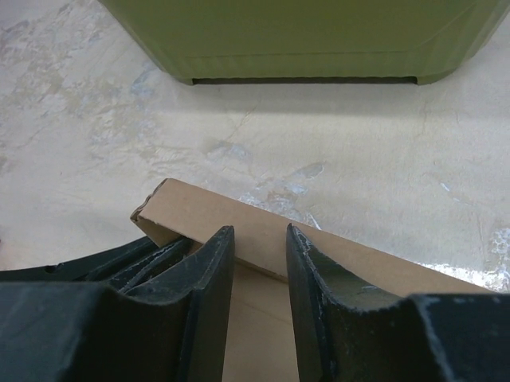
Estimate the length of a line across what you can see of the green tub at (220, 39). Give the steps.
Physical size: about 29.8 cm
Edges: (138, 42), (486, 42)
Apparent size = 486 - 138 = 348 px
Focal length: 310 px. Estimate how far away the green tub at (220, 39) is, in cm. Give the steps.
Distance = focal length * physical size / apparent size = 310 * 29.8 / 348 = 26.5 cm
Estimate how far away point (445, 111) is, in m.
0.286
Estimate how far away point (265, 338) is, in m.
0.256
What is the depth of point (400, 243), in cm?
26.1
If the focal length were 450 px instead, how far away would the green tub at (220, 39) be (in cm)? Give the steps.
Distance = focal length * physical size / apparent size = 450 * 29.8 / 348 = 38.5 cm
